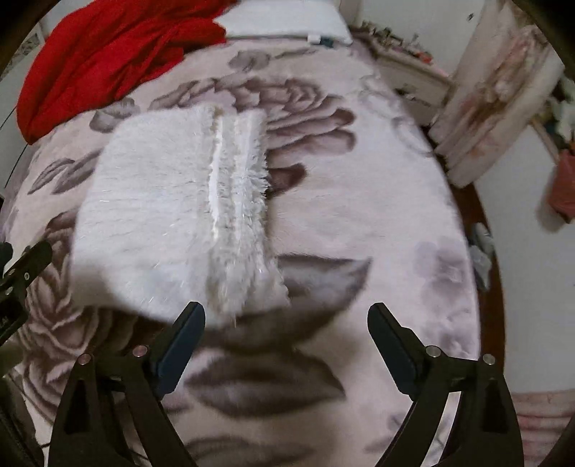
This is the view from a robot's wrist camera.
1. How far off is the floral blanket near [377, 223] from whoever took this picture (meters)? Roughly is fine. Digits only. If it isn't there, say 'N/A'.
0.31
